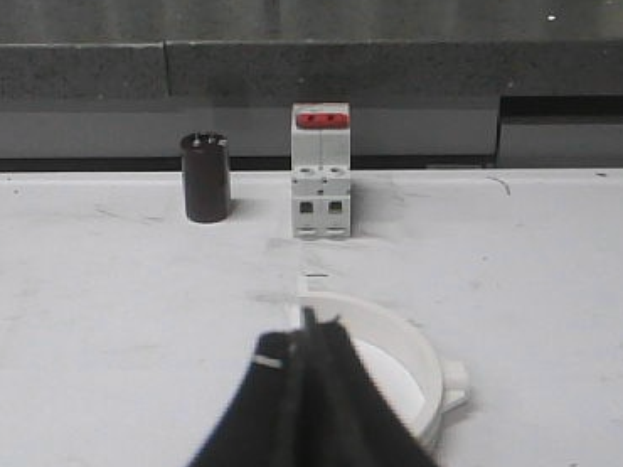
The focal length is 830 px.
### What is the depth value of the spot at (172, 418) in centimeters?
37.9

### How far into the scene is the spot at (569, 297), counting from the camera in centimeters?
45.6

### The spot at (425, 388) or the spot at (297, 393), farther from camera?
spot at (425, 388)

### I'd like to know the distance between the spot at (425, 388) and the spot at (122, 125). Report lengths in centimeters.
30.8

